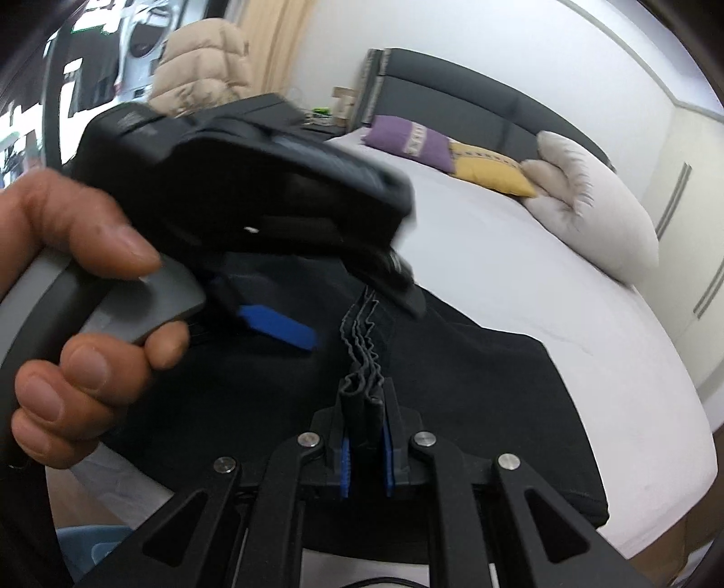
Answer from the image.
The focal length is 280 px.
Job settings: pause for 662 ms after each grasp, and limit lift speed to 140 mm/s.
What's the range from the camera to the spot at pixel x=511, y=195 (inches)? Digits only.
46
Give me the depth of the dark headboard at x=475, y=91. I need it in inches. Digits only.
52
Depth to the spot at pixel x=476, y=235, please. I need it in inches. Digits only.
22
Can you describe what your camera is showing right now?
A hand-held gripper is pinching a piece of black fabric lying on a white bed in a bedroom, with pillows, a duvet and a headboard behind it.
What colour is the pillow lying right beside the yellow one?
It is purple.
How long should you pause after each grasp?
662 ms
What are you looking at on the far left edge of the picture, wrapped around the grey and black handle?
A person's hand
